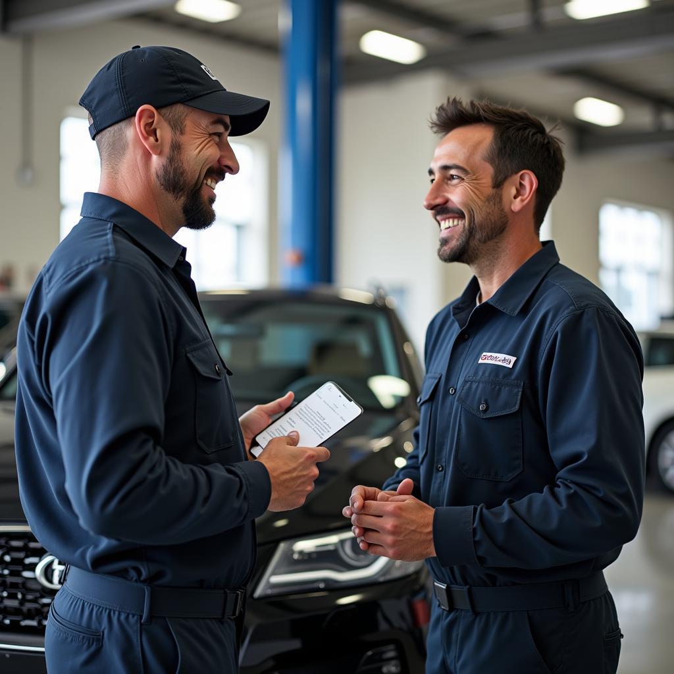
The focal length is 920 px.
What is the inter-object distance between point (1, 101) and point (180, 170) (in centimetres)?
1120

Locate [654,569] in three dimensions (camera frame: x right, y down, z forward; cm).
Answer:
(172, 126, 498)

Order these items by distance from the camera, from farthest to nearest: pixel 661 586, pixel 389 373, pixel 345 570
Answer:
1. pixel 661 586
2. pixel 389 373
3. pixel 345 570

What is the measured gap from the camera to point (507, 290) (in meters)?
1.75

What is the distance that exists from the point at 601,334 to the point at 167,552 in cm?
80

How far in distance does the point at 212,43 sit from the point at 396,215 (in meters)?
3.85

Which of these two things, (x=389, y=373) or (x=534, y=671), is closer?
(x=534, y=671)

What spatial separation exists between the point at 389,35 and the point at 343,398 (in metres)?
11.9

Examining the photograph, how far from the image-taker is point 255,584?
7.09ft

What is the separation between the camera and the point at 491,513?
5.13ft

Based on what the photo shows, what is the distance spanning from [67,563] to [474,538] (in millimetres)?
672

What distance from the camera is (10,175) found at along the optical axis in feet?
38.4

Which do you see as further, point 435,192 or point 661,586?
point 661,586

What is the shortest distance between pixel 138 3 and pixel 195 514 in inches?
381

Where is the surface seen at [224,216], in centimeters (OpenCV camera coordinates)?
(-177, -189, 1440)

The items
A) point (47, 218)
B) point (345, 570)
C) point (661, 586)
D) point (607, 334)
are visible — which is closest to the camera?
point (607, 334)

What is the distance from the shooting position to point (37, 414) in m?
1.43

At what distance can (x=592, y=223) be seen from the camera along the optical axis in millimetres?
18953

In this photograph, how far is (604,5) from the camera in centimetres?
1113

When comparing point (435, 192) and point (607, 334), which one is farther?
point (435, 192)

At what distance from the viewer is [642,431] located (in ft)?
5.13

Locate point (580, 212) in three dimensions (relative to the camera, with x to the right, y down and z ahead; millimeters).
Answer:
(4945, -2516, 18578)

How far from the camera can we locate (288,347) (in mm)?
3701
